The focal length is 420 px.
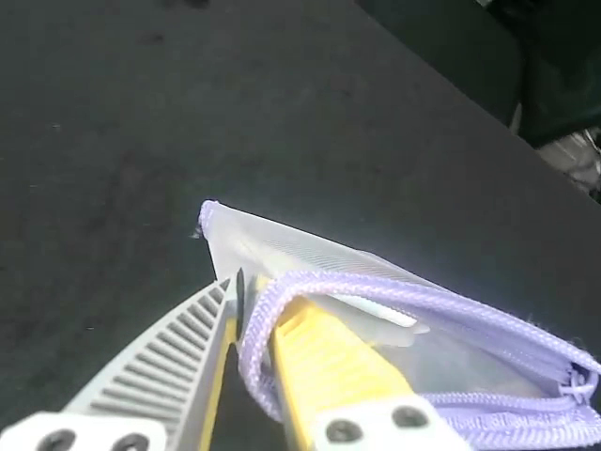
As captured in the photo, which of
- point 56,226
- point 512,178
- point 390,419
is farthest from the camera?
point 512,178

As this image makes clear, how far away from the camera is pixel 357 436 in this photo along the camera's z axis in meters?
0.076

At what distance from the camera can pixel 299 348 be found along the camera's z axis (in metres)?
0.103

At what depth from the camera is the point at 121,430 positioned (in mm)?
73

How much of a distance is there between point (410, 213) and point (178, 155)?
0.170 m

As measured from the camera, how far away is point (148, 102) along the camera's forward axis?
290 millimetres

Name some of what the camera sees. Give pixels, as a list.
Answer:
- pouch (310, 254)
- purple zipper band (423, 301)

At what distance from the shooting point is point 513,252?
1.048 ft

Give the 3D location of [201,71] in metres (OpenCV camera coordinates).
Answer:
(-0.071, -0.111, 0.309)

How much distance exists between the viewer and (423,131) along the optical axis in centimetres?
34.5

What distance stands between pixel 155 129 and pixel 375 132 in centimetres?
16.4

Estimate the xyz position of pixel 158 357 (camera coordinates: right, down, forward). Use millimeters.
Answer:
(-32, 30, 97)

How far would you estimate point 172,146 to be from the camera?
0.283 metres

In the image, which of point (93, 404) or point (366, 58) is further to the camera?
point (366, 58)

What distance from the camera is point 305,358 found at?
9.9 centimetres

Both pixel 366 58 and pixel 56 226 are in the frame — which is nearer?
pixel 56 226

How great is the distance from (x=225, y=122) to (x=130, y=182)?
0.256 ft

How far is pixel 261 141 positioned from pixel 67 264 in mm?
146
